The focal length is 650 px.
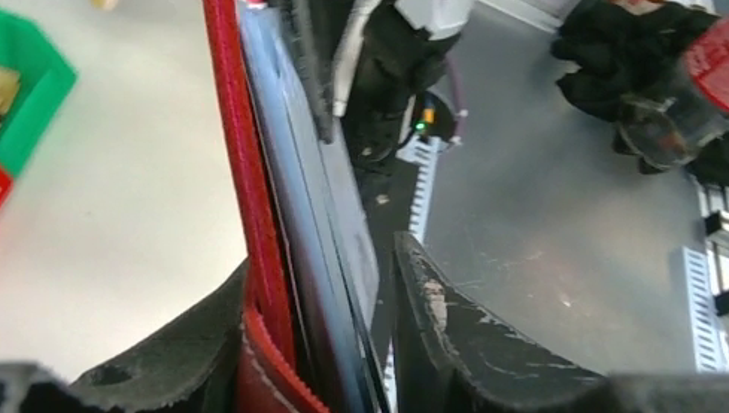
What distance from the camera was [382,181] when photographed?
0.678m

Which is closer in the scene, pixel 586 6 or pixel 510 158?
pixel 510 158

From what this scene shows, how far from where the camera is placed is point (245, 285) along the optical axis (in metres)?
0.106

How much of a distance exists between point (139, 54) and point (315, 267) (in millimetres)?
615

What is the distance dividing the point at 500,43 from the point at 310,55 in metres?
0.751

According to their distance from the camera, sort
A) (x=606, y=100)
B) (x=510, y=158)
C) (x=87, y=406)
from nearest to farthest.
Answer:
(x=87, y=406) < (x=510, y=158) < (x=606, y=100)

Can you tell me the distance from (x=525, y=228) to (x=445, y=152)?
123mm

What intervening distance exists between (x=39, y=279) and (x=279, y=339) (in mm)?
487

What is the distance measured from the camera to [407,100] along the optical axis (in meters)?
0.683

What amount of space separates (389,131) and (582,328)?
0.288m

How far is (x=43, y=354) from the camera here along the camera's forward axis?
0.485 metres

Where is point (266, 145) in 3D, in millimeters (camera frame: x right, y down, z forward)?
(-14, -9, 89)

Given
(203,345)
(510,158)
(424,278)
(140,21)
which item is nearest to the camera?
(203,345)

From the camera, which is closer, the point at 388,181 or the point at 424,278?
the point at 424,278

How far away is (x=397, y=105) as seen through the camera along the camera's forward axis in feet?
2.231

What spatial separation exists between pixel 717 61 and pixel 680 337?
0.305m

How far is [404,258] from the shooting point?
4.97 inches

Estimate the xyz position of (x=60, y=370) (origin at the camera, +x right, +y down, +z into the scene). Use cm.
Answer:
(-22.9, 12.3, 48.5)

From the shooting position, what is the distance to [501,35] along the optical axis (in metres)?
0.881

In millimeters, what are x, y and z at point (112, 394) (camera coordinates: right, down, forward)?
(-25, 18, 63)

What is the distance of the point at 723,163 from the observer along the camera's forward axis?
2.843 ft

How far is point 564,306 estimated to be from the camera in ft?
2.275

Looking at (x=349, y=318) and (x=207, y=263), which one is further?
(x=207, y=263)
